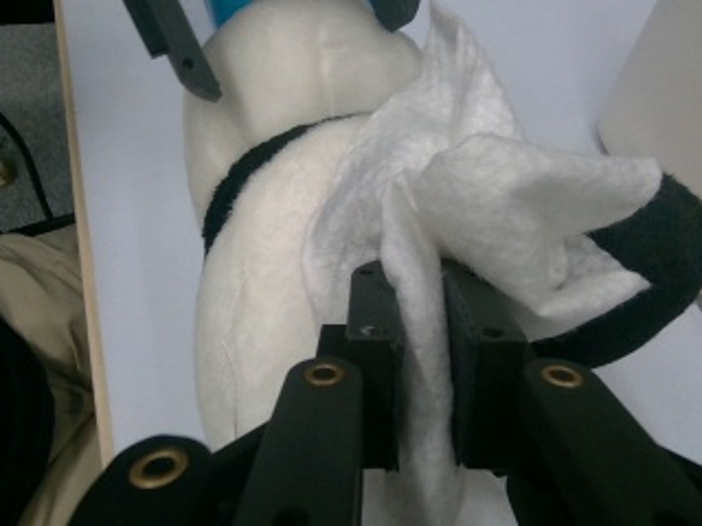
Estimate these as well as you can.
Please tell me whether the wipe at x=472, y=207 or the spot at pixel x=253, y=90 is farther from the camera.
spot at pixel x=253, y=90

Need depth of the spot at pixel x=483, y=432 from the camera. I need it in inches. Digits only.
3.0

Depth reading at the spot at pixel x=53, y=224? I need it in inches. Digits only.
21.0

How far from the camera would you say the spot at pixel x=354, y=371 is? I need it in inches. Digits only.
2.8

